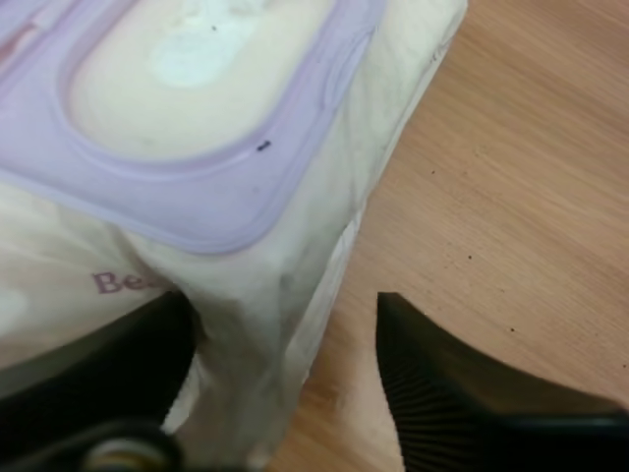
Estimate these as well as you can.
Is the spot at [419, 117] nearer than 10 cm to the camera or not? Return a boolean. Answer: False
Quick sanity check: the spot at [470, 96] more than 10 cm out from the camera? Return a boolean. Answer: True
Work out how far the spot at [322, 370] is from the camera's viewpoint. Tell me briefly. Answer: The spot at [322, 370] sits 13.6 cm from the camera.
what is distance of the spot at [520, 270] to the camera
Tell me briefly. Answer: The spot at [520, 270] is at a depth of 16.7 cm.
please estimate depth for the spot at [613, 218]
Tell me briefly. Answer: Measured from the camera, the spot at [613, 218] is 18.9 cm away.
